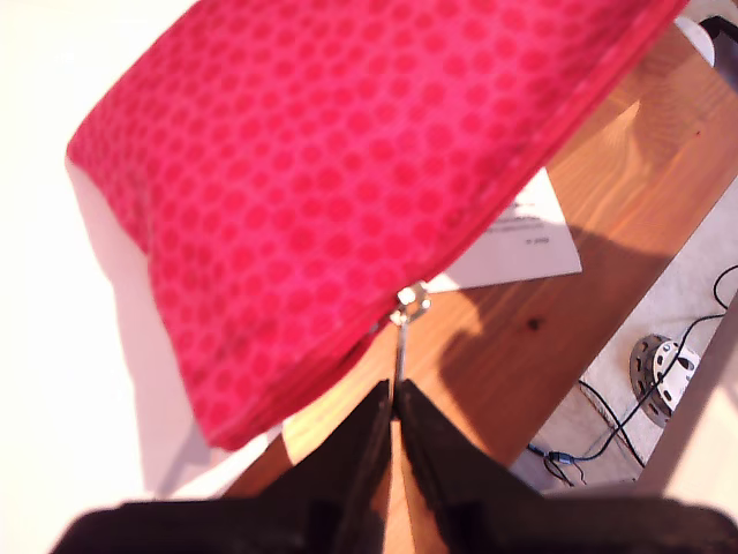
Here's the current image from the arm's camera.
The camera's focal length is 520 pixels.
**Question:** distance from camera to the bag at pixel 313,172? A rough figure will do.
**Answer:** 0.14m

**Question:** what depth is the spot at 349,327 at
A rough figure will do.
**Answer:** 0.12m

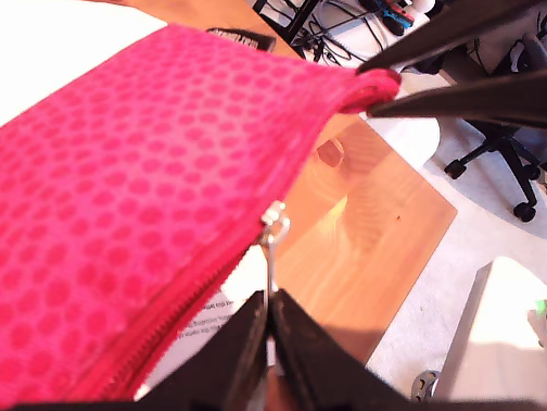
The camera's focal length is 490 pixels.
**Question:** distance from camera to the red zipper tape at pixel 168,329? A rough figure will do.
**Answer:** 0.11m

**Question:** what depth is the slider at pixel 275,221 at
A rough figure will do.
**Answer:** 0.12m

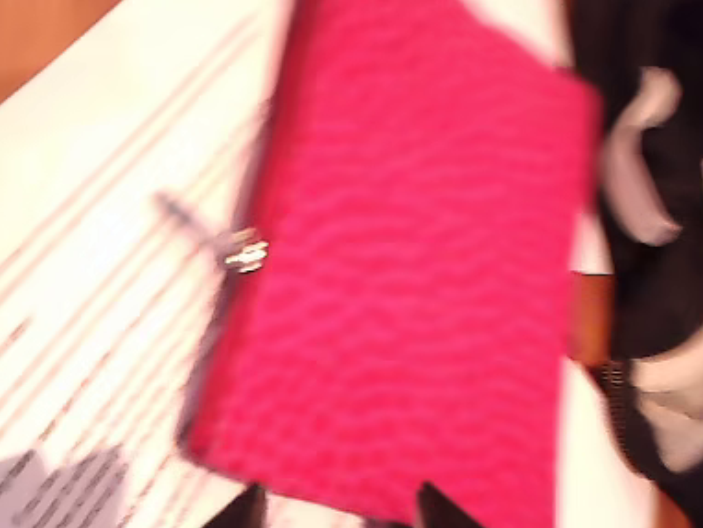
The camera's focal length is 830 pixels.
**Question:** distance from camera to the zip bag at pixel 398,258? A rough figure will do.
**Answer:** 0.26m

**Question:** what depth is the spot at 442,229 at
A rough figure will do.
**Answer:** 0.28m

